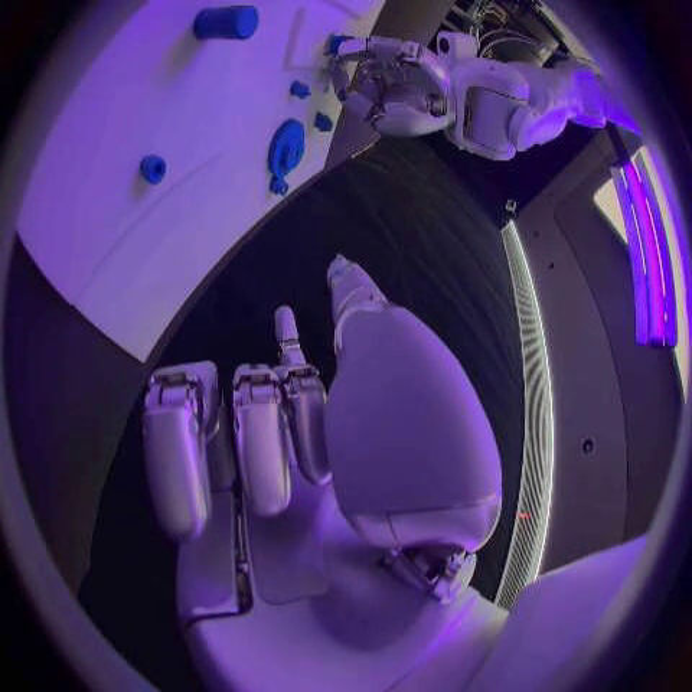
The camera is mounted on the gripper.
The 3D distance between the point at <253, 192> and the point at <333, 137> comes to 0.202 m.
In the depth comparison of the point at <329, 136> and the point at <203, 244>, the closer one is the point at <203, 244>.
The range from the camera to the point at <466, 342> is 0.880 m.
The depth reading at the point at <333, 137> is 0.277 m.
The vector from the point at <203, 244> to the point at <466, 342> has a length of 1.070 m.
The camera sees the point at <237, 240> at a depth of 0.217 m.
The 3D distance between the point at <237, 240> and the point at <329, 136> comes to 0.217 m.
